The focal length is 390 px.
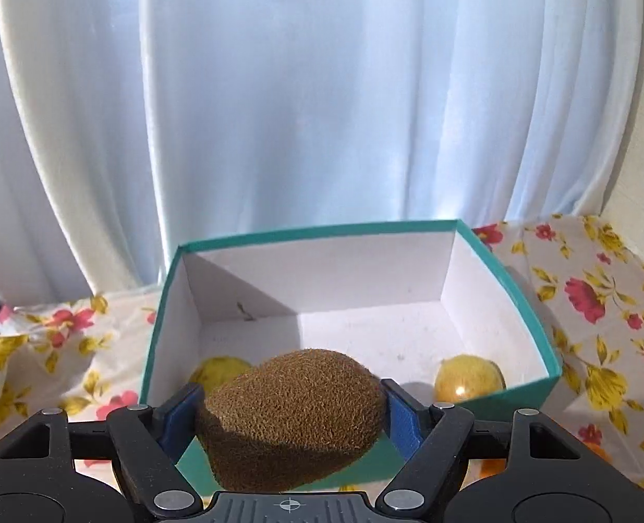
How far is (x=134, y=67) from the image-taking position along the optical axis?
0.320 metres

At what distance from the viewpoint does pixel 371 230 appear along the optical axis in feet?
1.267

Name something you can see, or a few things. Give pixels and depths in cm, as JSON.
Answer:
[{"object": "brown kiwi", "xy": [293, 418], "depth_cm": 11.2}, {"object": "teal box", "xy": [489, 309], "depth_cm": 34.5}]

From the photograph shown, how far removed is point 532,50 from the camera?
392 mm

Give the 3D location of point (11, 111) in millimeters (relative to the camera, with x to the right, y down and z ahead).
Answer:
(-341, -180, 310)

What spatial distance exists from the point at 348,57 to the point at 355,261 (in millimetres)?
222

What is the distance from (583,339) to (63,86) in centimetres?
63.0

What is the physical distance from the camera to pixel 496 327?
1.098 feet

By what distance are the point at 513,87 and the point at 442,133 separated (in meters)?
0.119

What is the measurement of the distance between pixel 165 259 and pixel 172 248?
0.079ft

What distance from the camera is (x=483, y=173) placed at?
50.3 centimetres

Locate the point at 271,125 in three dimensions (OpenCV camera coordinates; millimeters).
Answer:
(-53, -148, 404)

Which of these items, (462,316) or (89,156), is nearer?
(89,156)

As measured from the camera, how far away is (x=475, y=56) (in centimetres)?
39.9

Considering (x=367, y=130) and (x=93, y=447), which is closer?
(x=93, y=447)

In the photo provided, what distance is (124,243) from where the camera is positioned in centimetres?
42.3

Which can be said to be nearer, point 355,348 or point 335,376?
point 335,376

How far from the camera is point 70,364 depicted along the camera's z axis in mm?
367
